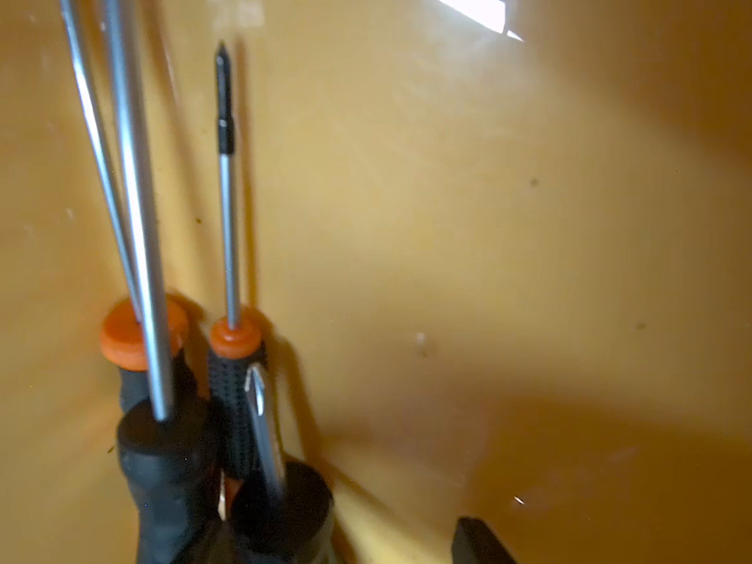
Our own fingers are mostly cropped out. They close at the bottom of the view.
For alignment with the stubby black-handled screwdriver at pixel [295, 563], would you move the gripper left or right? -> left
